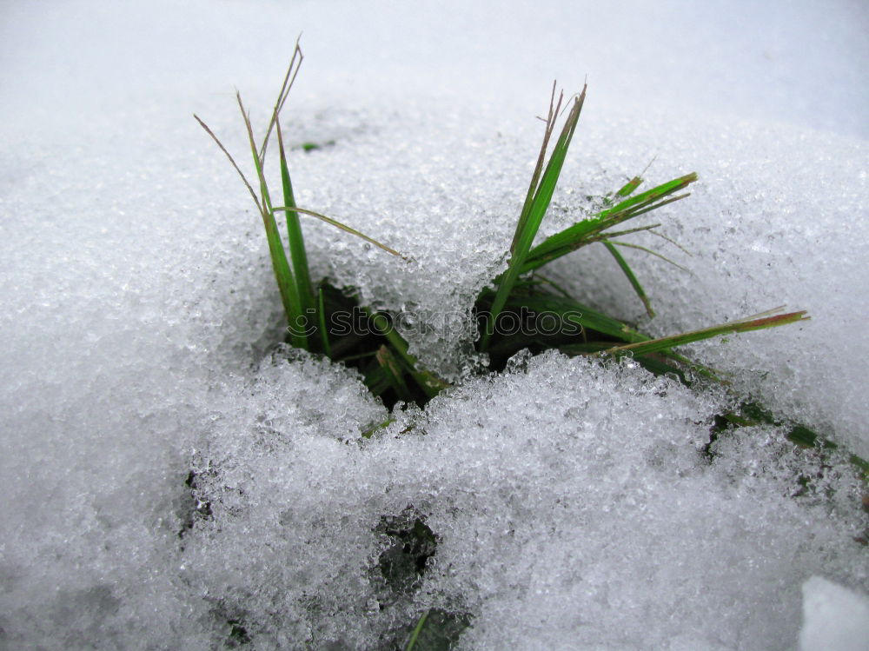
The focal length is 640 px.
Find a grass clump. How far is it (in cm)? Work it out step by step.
Position in the image: (500, 300)
Edges: (269, 252), (804, 313)
Apparent span = √((804 − 269)² + (313 − 252)²) = 538 px
True span ≈ 14.8 cm
Distance from the camera = focal length × true span ÷ apparent span = 640 × 14.8 ÷ 538 = 17.6 cm
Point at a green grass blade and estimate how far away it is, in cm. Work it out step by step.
Position in the image: (534, 215)
Edges: (482, 351), (584, 88)
Apparent span = √((584 − 482)² + (351 − 88)²) = 282 px
True span ≈ 7.1 cm
Distance from the camera = focal length × true span ÷ apparent span = 640 × 7.1 ÷ 282 = 16.1 cm
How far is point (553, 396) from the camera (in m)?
0.161
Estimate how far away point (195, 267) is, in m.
0.176
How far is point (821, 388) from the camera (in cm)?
16.3
